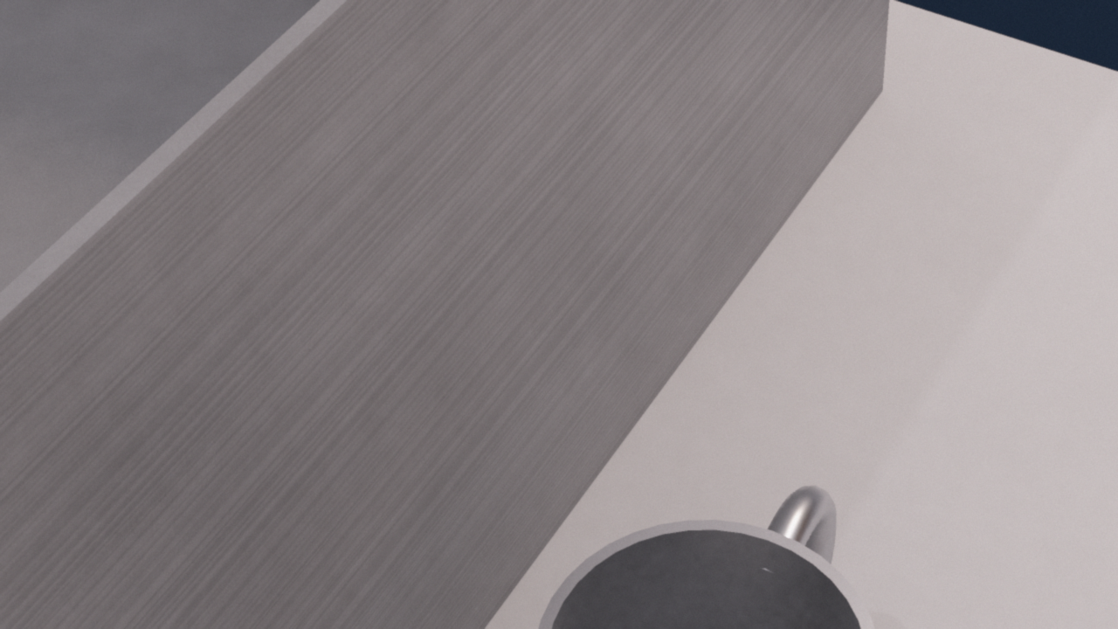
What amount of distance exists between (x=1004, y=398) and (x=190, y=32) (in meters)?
0.34

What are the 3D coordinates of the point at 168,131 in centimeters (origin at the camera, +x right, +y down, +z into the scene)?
(-13.9, -6.5, 69.0)

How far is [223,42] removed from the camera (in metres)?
0.72

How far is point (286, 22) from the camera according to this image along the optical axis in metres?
0.73

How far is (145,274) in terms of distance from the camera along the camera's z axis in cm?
34.3

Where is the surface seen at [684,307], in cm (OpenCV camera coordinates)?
(3.8, -0.2, 58.5)

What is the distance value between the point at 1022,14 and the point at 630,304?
1.243 ft

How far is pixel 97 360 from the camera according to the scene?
339 millimetres

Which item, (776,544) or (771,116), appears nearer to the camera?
(776,544)

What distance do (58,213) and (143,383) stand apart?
0.33 m

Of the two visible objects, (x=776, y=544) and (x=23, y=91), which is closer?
(x=776, y=544)

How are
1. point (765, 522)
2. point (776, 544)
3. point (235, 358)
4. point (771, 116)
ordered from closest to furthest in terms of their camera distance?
point (235, 358) → point (776, 544) → point (765, 522) → point (771, 116)

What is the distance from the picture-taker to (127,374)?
1.141 feet

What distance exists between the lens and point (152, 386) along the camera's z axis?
0.36 meters

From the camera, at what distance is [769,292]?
0.62 metres

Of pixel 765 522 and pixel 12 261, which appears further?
pixel 12 261

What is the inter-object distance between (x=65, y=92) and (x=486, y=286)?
0.30 metres

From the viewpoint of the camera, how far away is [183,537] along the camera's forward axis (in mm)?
383

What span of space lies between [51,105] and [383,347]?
0.32 m

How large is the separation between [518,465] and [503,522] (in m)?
0.02

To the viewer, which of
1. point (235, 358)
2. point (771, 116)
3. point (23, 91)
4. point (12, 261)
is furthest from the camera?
point (23, 91)

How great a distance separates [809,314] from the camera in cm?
61.1

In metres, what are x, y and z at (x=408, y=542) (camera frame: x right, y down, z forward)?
(-0.037, 0.056, 0.472)
